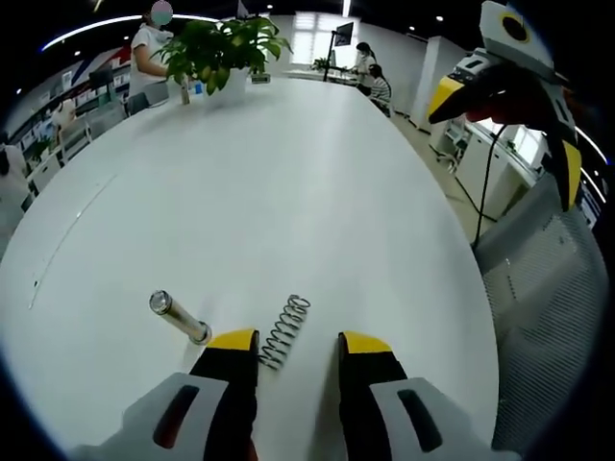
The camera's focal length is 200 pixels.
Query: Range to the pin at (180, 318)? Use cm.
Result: around 8.5 centimetres
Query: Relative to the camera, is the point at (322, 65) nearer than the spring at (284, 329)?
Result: no
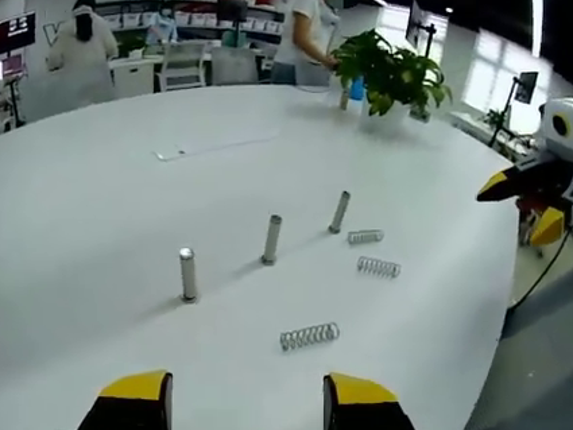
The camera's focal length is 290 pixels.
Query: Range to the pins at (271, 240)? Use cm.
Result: around 28.7 centimetres
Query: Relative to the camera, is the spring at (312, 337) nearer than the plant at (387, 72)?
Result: yes
